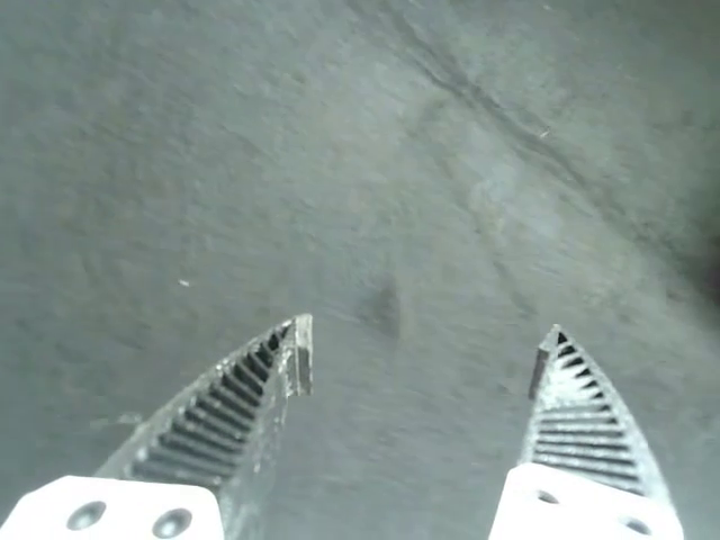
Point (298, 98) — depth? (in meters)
0.179

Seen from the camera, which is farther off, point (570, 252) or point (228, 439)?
point (570, 252)

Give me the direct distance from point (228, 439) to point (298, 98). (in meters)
0.126

